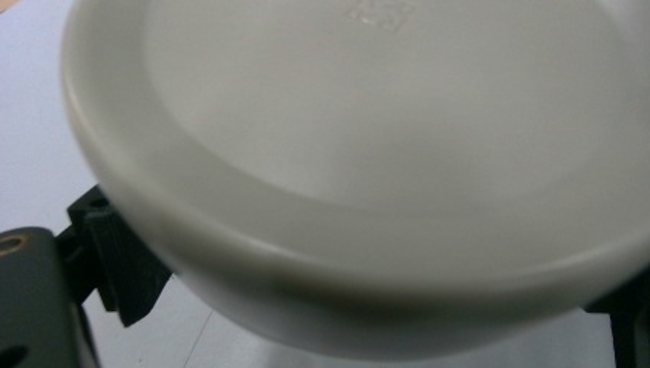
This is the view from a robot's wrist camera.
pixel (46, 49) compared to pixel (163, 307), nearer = pixel (163, 307)
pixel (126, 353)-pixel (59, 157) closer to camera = pixel (126, 353)
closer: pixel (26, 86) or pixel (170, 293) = pixel (170, 293)
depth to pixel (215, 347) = 0.164 m
